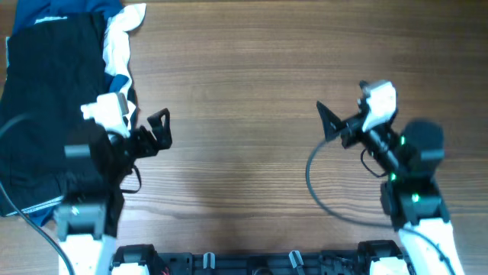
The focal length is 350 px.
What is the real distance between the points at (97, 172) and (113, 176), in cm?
5.3
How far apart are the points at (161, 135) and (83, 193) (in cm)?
16.3
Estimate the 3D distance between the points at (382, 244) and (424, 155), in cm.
28.1
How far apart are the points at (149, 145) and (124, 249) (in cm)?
23.5
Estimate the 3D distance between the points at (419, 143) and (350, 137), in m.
0.132
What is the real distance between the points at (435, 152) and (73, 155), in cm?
51.5
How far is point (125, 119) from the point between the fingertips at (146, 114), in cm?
4.9
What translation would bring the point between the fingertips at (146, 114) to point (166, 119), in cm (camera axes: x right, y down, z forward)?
4.7, 1.2, -3.0
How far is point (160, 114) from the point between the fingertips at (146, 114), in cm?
7.6
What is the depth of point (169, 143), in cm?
65.0
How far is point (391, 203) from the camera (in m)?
0.550
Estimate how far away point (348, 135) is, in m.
0.620
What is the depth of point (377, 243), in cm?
71.0
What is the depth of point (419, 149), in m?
0.506
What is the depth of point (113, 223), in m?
0.510
